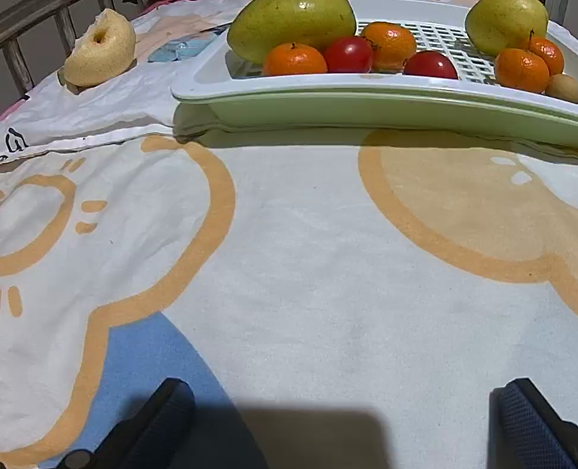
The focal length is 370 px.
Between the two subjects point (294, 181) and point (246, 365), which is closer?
point (246, 365)

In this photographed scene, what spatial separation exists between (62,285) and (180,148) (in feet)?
0.34

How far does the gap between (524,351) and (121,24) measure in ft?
1.38

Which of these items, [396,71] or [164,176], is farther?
[396,71]

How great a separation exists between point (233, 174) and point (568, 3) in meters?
2.18

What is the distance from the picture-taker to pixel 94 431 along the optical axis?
0.341ft

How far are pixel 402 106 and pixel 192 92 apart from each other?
110 mm

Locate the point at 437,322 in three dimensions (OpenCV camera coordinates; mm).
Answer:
(51, 30, 118)

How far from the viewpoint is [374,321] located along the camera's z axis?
122 millimetres

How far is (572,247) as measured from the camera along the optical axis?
0.423 ft

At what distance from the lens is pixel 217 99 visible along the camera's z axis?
0.18m

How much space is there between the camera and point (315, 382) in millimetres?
109

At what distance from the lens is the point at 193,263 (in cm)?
14.9

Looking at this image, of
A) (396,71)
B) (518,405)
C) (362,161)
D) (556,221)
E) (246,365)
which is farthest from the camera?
(396,71)

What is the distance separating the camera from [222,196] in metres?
0.18

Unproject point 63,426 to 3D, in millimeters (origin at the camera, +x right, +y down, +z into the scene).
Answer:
(-88, 67, 105)

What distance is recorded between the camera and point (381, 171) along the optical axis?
17.6 cm

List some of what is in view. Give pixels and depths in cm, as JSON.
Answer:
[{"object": "clothed desk", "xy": [352, 283], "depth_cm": 13.4}]
